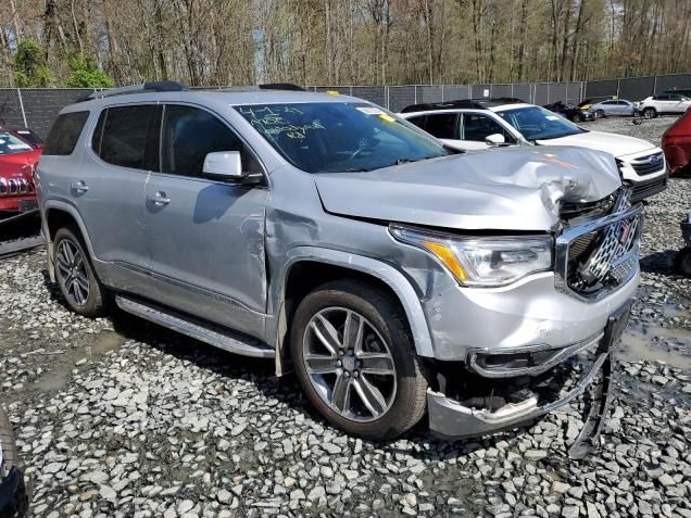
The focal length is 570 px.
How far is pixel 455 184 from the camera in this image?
2711 mm

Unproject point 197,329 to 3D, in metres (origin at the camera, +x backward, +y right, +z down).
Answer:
(-3.70, -0.97, 0.46)

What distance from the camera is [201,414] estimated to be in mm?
3427

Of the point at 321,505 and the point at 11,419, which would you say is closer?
the point at 321,505

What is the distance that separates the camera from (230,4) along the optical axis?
60.9 feet

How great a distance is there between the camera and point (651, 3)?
5437 cm

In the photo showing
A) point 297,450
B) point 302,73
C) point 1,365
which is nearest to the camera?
point 297,450

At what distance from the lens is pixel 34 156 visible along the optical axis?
811cm

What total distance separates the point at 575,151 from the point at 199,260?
232 centimetres

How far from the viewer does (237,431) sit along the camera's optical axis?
323 cm

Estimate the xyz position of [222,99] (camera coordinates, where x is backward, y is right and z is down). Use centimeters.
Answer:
(-361, -79, -102)

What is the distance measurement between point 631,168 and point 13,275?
8.38 meters

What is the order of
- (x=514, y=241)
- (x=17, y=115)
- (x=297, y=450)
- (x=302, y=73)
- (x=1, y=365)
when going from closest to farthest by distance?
(x=514, y=241)
(x=297, y=450)
(x=1, y=365)
(x=17, y=115)
(x=302, y=73)

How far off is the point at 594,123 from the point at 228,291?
35.9m

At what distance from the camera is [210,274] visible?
3.50m

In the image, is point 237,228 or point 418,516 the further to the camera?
point 237,228

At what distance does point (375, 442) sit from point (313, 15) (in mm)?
28223

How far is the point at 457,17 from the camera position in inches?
1663

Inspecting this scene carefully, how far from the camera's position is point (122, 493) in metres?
2.76

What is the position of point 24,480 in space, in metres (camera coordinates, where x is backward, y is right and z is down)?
(-2.29, -1.30, 0.90)

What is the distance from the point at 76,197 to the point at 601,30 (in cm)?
5984

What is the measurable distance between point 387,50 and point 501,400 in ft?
121

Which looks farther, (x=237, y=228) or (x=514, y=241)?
(x=237, y=228)
